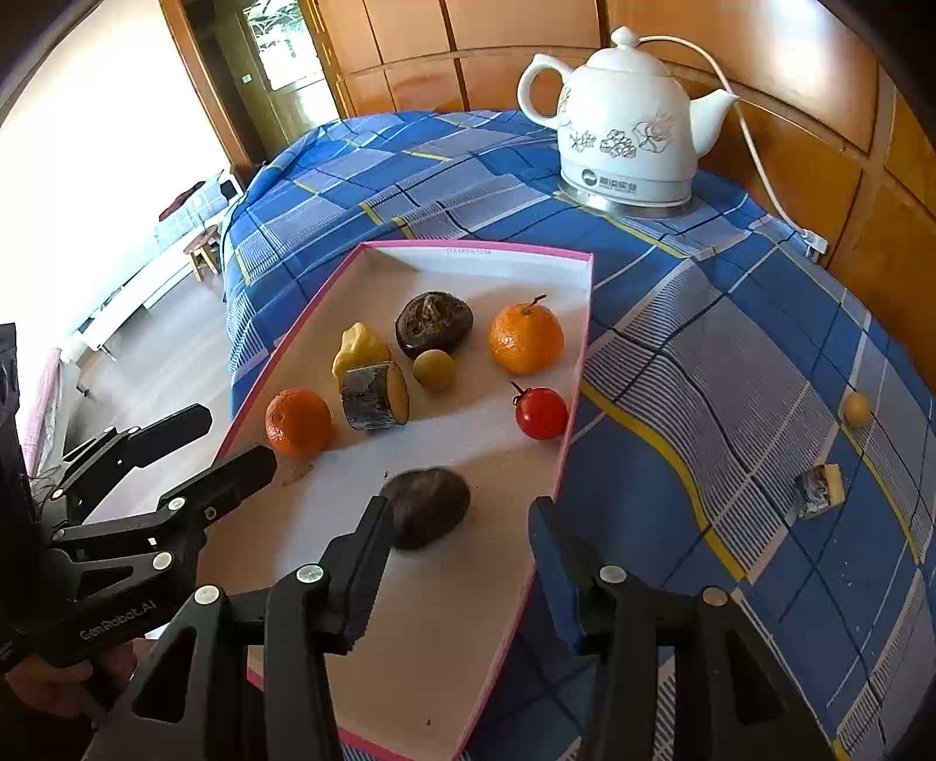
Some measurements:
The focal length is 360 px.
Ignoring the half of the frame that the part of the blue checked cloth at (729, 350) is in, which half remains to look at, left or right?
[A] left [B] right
A
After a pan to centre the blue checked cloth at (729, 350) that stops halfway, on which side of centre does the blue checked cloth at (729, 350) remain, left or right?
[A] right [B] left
A
